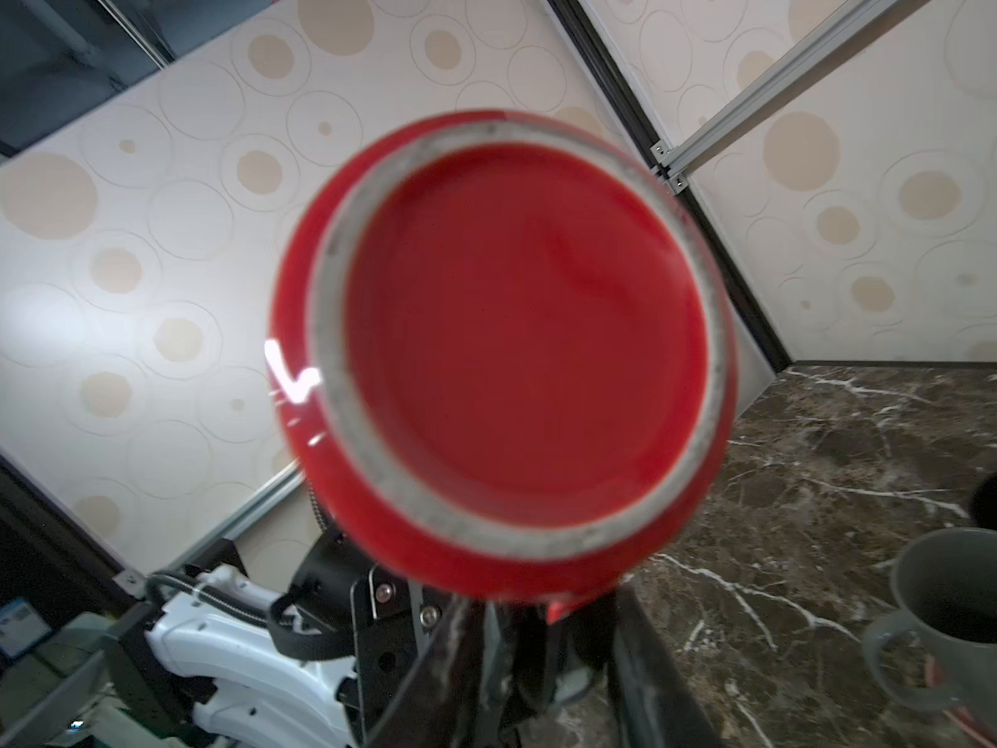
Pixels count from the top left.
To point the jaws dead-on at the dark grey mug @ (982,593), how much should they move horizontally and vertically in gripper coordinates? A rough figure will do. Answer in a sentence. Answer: It's 31 cm to the right and 18 cm down in the gripper's frame.
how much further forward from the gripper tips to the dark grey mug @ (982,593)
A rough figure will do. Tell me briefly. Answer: About 13 cm.
